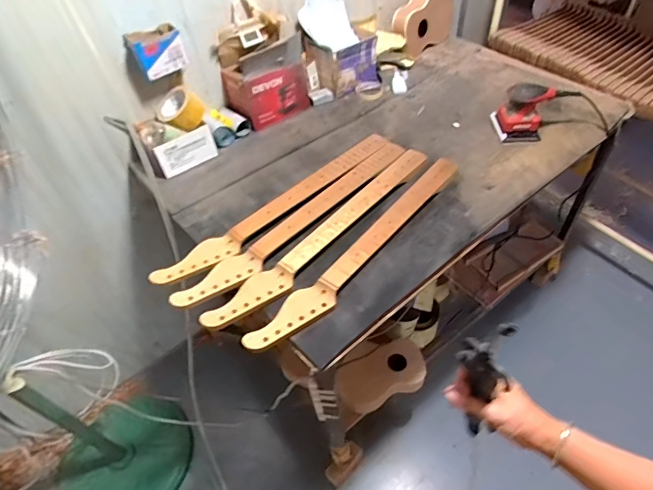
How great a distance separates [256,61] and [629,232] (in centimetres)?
198.5

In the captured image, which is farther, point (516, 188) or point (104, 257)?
point (104, 257)

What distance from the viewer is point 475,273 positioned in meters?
1.534

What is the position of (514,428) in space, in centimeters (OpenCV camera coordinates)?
(23.7, 23.2, 51.6)

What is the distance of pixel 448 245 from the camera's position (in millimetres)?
876

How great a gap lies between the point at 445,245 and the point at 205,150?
64.5cm

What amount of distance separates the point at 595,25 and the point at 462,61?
59.4cm

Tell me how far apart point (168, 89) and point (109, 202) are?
0.350 m

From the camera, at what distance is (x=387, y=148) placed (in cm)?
106.6

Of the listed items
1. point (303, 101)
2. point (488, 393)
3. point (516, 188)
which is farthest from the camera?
point (303, 101)

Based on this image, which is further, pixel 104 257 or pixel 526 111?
pixel 104 257

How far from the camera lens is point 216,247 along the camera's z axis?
0.903 m

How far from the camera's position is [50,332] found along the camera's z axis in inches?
55.94

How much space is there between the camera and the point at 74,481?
1.395 m

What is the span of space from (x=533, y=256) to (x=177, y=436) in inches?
54.42

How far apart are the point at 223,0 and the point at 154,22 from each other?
176 millimetres

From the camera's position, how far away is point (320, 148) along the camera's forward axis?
112.1cm

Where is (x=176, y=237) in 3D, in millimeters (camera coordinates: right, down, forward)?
(-338, -18, 995)

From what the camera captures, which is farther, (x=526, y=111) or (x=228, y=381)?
(x=228, y=381)

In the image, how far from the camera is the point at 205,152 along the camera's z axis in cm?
110.3

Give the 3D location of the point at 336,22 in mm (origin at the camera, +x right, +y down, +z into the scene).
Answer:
(32, -658, 1252)

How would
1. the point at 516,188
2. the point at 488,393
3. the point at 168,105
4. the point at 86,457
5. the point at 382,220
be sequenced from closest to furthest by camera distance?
the point at 488,393 < the point at 382,220 < the point at 516,188 < the point at 168,105 < the point at 86,457

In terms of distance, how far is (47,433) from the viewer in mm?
1139
